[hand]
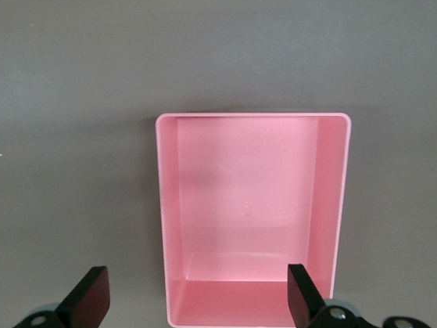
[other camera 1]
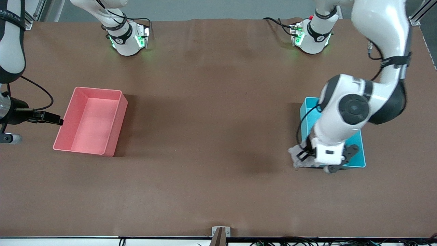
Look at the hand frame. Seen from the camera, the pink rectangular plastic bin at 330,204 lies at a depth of 42.9 centimeters.
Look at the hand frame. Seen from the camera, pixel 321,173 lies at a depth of 46.0 centimeters.
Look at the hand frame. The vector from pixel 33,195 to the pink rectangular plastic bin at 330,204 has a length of 48.1 centimeters.
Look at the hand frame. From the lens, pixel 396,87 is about 44.8 centimeters away.
